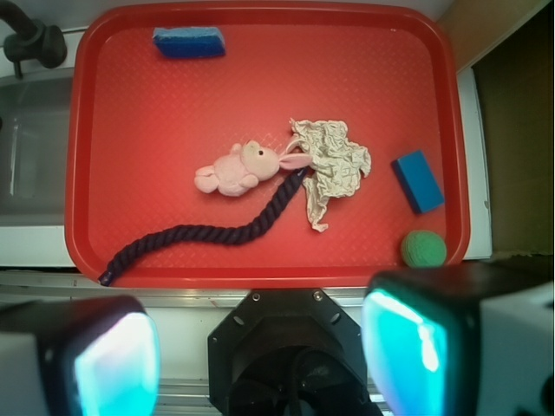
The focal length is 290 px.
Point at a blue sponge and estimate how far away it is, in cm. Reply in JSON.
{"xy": [188, 42], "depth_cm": 28.1}
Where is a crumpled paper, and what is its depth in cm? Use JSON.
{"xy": [331, 164], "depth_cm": 26.6}
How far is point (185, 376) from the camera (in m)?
0.282
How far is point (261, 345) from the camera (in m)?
0.220
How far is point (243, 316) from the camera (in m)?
0.271
